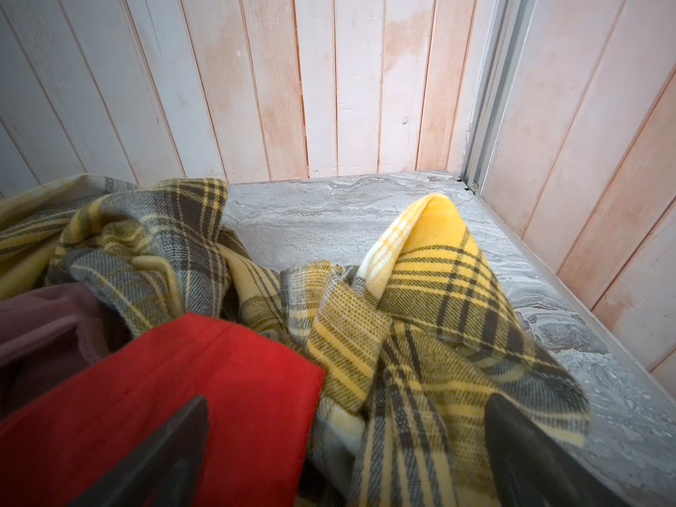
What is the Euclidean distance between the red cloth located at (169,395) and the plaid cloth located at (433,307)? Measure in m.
0.112 metres.
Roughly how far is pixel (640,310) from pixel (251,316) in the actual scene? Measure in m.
0.348 metres.
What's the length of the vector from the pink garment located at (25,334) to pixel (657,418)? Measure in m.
0.346 metres.
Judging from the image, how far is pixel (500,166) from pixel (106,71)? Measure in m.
0.578 metres.
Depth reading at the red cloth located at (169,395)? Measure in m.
0.093 metres.
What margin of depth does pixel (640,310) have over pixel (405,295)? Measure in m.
0.104 metres.
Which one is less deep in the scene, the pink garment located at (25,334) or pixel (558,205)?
The pink garment located at (25,334).
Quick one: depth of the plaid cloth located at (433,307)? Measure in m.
0.137 metres.
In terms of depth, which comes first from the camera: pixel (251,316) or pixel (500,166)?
Pixel (251,316).
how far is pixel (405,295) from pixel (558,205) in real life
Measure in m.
0.307 metres.
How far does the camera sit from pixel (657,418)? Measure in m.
0.179 metres.
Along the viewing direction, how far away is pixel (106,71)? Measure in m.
0.386 metres.
